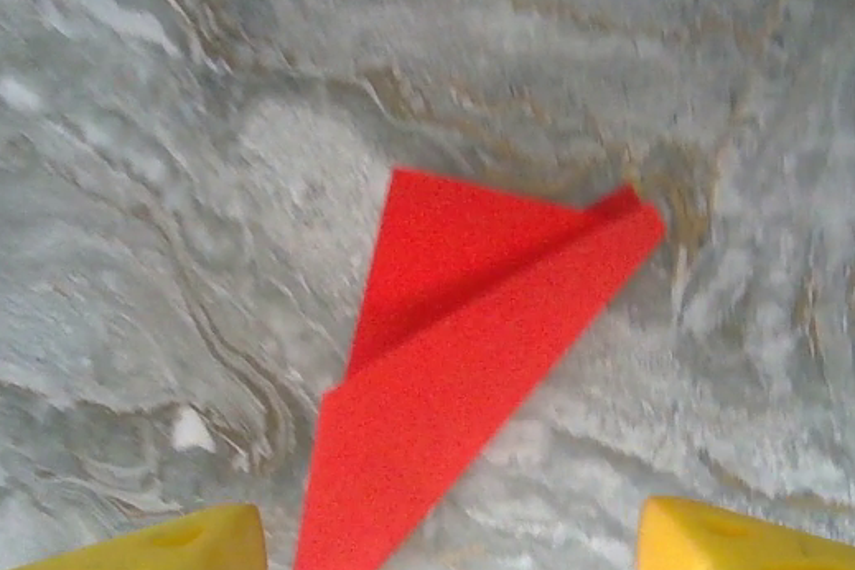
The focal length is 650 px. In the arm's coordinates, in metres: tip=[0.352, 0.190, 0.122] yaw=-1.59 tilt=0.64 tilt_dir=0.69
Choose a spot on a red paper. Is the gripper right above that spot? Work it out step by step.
Red paper: pixel (488, 280)
Spot straight below the gripper: (606, 416)
Error right in the picture ≈ -0.035 m
Error up in the picture ≈ 0.040 m
Picture right, in the arm's axes = (cos(yaw), sin(yaw)) = (cos(-1.59), sin(-1.59)) = (-0.019, -1.000)
Picture up, in the arm's axes = (-sin(yaw), cos(yaw)) = (1.000, -0.019)
Move = error right × picture right + error up × picture up = -0.035 × (-0.019, -1.000) + 0.040 × (1.000, -0.019) = (0.041, 0.034) m
New position = tip + move = (0.352, 0.190) + (0.041, 0.034) = (0.393, 0.224) m
Length of the move = √(0.041² + 0.034²) = 0.053 m
Lined up (within 0.02 m)? 0.053 ≥ 0.02, so no
